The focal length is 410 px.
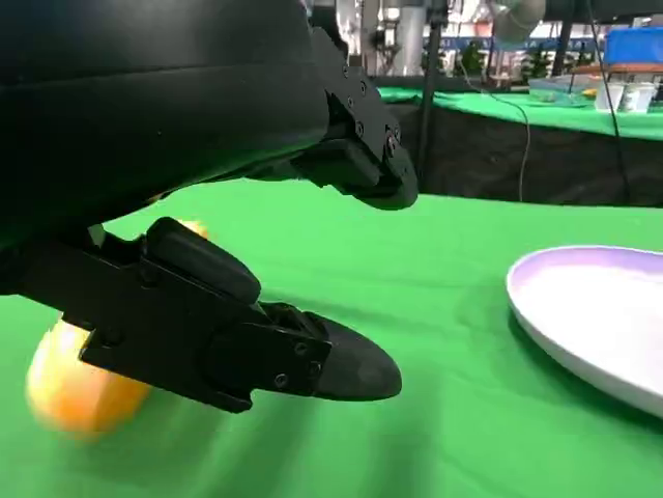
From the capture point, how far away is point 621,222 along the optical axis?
479 millimetres

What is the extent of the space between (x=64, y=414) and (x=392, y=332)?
0.183 meters

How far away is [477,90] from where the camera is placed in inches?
45.68

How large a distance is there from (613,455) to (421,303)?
5.86 inches

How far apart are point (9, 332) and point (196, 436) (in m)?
0.172

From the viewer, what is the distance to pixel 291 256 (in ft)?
1.256

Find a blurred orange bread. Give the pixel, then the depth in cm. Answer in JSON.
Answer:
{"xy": [73, 390], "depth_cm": 17.0}

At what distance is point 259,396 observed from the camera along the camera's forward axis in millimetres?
217

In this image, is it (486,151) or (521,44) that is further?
(521,44)

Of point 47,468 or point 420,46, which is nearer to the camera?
point 47,468

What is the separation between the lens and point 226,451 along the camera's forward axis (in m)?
0.184

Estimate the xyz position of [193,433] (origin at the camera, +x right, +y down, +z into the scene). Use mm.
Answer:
(-69, 88, 194)

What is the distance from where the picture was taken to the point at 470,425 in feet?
0.652

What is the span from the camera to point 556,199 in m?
0.963

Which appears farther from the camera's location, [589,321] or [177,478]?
[589,321]

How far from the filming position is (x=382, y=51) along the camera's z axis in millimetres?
1718

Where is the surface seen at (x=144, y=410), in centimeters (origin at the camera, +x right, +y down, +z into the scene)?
(-9.9, 8.2, 20.7)

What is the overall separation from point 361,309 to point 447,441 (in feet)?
0.402
